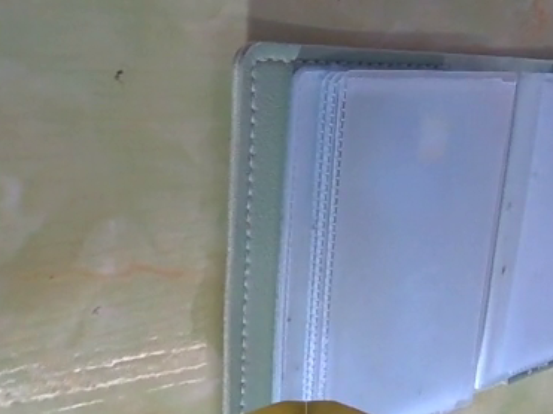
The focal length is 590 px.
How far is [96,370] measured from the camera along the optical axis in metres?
0.122

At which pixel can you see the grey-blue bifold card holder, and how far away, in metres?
(418, 241), 0.146 metres

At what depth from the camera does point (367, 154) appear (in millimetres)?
131

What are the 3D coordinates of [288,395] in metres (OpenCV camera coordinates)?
(0.003, 0.045, 0.138)

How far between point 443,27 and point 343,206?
0.178 ft

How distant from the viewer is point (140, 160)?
116 mm

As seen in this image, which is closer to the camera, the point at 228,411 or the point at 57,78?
the point at 57,78

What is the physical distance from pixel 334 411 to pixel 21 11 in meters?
0.082

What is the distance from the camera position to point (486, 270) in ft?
0.537

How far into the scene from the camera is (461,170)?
5.82 inches

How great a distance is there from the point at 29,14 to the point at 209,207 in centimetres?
5.0

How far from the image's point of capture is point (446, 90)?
138mm

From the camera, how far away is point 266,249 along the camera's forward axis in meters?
0.125

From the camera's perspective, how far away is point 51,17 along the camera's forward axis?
0.102 meters

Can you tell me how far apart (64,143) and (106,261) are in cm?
2.5

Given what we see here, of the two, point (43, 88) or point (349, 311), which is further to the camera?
point (349, 311)

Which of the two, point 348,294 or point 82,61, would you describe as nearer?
point 82,61

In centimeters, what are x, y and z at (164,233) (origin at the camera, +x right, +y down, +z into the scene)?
(-2.3, 0.5, 12.2)
